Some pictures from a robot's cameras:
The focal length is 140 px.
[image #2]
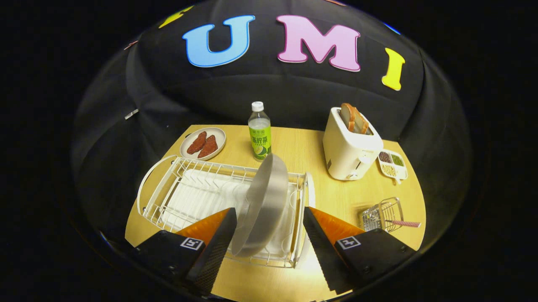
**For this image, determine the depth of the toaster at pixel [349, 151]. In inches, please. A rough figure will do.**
approx. 11 inches

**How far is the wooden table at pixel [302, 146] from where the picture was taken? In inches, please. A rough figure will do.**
approx. 19 inches

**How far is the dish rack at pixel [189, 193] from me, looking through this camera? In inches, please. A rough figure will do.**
approx. 13 inches

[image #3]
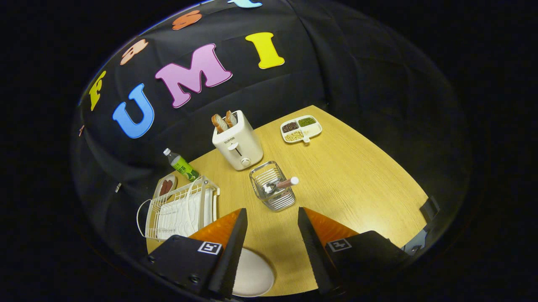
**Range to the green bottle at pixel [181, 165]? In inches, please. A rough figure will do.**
approx. 18 inches

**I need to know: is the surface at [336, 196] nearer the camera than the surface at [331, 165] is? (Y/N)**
Y

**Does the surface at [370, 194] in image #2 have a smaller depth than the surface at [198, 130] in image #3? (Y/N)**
Y

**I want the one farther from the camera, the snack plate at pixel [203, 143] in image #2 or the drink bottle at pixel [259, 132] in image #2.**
the snack plate

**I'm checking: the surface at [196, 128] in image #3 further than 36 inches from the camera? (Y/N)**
N

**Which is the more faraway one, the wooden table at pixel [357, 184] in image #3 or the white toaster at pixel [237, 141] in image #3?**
the white toaster

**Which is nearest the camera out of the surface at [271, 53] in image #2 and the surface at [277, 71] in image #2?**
the surface at [271, 53] in image #2

